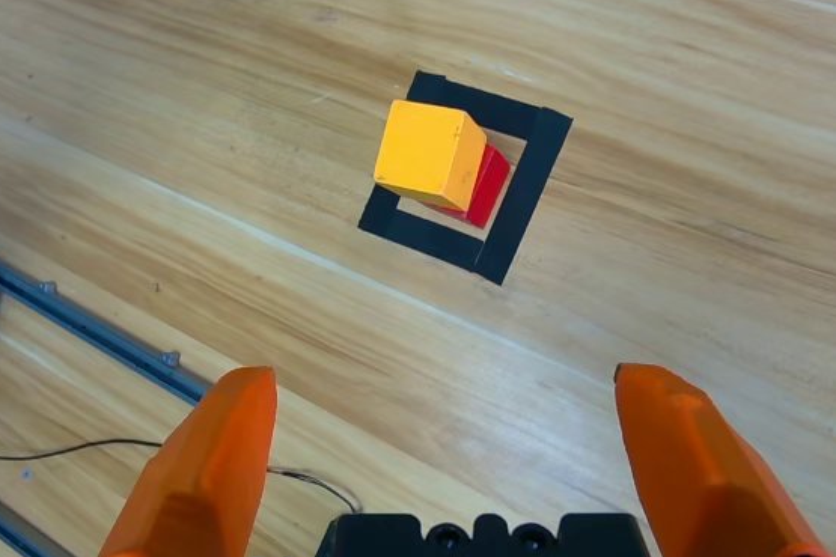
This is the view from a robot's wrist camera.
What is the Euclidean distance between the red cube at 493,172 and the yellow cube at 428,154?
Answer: 5.8 cm
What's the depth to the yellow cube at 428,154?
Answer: 27.9 cm
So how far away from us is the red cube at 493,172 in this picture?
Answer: 32.4 cm
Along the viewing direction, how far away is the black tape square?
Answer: 33.8 cm
